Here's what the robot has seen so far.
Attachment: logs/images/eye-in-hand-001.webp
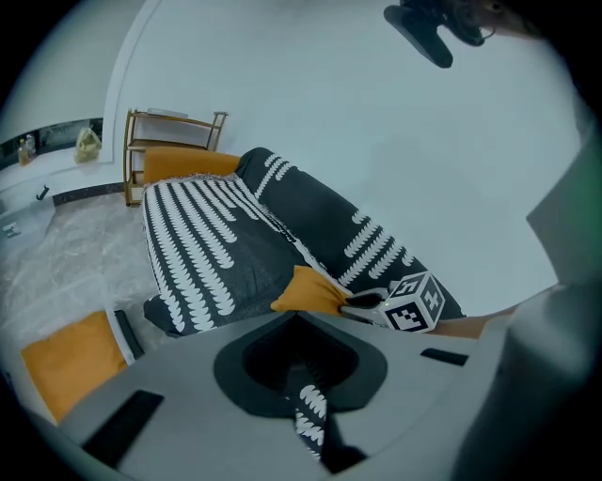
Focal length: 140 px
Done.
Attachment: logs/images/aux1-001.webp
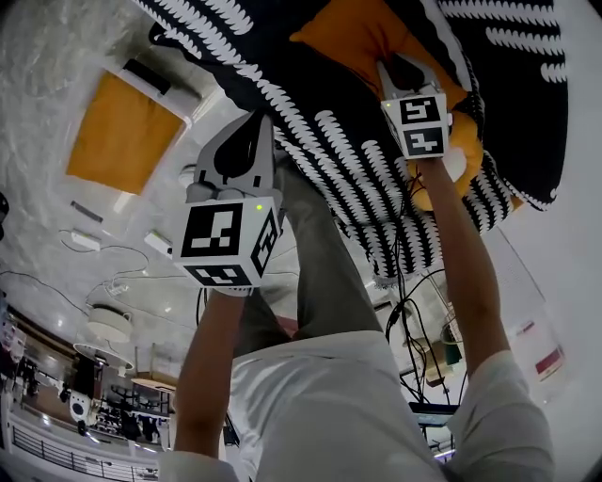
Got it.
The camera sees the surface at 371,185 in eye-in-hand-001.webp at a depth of 55 centimeters.
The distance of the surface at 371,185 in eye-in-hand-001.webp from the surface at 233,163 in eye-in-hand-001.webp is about 80 centimeters.
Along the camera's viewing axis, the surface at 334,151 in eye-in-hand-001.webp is 61 centimeters out.
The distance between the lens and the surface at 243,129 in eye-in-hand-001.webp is 91 centimeters.
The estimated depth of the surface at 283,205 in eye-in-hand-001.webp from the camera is 71 centimeters.
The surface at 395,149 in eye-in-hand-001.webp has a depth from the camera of 46 centimeters.
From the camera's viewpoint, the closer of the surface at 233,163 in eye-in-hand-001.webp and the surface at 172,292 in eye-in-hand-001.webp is the surface at 172,292 in eye-in-hand-001.webp.
